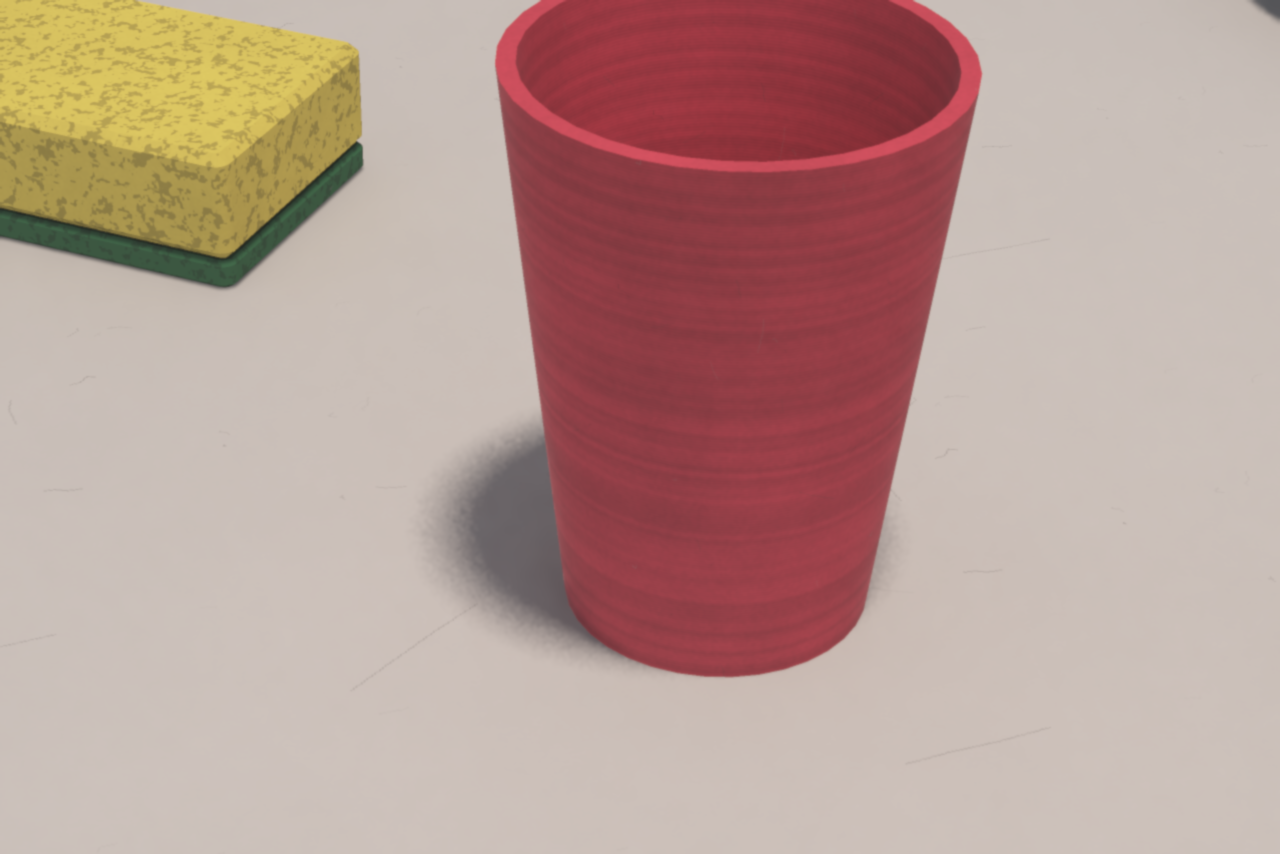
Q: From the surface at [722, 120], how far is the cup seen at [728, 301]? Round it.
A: 6 centimeters
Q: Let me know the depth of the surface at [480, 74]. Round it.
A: 61 centimeters
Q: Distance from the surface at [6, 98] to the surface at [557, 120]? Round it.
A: 19 centimeters
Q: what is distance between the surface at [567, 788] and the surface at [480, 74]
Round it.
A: 25 centimeters
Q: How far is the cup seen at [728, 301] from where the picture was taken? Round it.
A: 38 centimeters
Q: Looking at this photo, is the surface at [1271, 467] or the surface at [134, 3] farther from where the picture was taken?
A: the surface at [134, 3]
